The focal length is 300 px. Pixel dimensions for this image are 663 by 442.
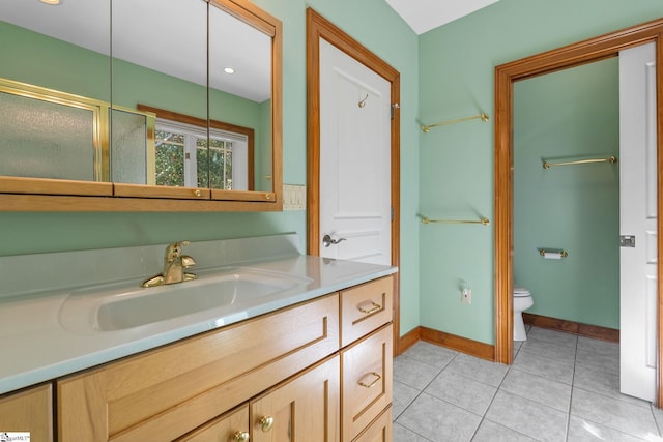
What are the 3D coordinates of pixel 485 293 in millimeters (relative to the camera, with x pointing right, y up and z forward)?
(1104, -521, 2141)

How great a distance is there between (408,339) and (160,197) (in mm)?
2049

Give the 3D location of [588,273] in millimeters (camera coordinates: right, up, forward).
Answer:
(2161, -444, 2504)

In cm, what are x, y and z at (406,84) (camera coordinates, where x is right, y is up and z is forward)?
(58, 105, 230)

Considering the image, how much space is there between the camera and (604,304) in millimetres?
2447

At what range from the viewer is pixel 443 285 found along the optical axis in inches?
92.1

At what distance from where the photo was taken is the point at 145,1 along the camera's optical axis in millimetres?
910

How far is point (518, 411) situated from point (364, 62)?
2.15m

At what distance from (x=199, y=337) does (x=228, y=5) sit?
113 cm

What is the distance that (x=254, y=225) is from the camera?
1271 mm

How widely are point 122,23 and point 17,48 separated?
265 millimetres

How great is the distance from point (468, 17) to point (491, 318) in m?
2.20

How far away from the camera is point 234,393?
614 mm

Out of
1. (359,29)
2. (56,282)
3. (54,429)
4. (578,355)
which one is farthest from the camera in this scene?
(578,355)

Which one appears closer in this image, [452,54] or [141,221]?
[141,221]

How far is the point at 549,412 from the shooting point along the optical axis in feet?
5.07

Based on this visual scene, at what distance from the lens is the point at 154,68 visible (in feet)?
3.08

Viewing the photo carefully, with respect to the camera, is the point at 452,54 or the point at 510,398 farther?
the point at 452,54

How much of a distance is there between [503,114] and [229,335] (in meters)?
2.19

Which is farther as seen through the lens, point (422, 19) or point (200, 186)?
point (422, 19)

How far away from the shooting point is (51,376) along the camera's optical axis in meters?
0.40

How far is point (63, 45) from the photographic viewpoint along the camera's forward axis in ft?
2.54

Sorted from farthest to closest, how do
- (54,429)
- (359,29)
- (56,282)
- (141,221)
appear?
(359,29)
(141,221)
(56,282)
(54,429)
